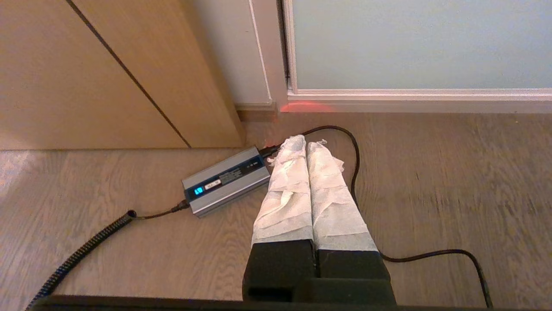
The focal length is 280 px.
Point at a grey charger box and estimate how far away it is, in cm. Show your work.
Pixel: (238, 174)
Edges: (187, 200), (264, 163)
Apparent span = sqrt((264 - 187)**2 + (200 - 163)**2) = 85 px
Real span ~ 22.4 cm
Distance from the camera = focal length * real span / apparent span = 280 * 22.4 / 85 = 73.8 cm
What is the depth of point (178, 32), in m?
0.453
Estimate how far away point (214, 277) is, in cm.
70.2
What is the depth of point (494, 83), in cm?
74.6
